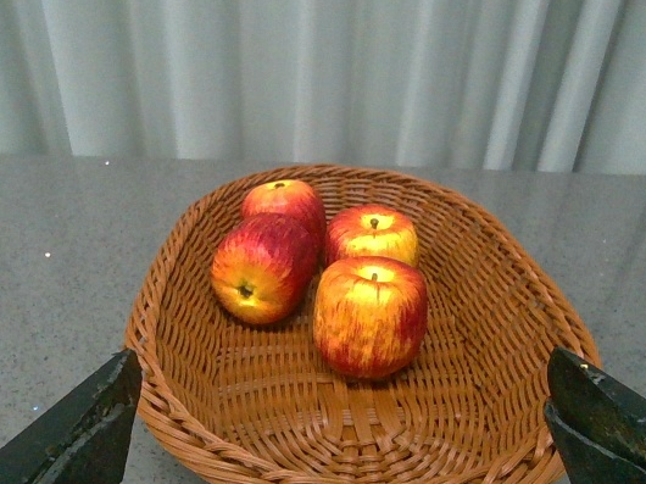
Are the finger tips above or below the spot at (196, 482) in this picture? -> above
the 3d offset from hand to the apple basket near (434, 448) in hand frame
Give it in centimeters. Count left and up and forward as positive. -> [-6.4, -13.9, 8.7]
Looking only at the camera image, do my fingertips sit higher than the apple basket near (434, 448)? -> yes
